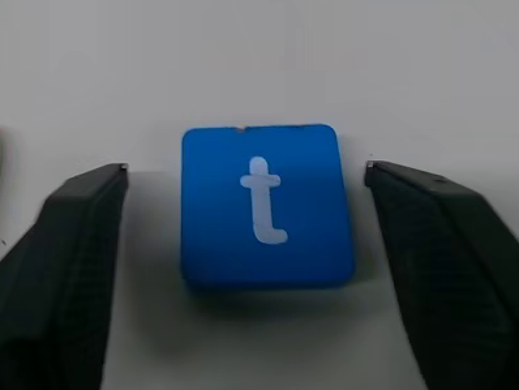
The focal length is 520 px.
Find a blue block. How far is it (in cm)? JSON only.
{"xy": [262, 192], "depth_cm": 10.8}
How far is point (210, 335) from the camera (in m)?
0.107
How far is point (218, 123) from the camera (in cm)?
13.2
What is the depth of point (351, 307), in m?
0.108
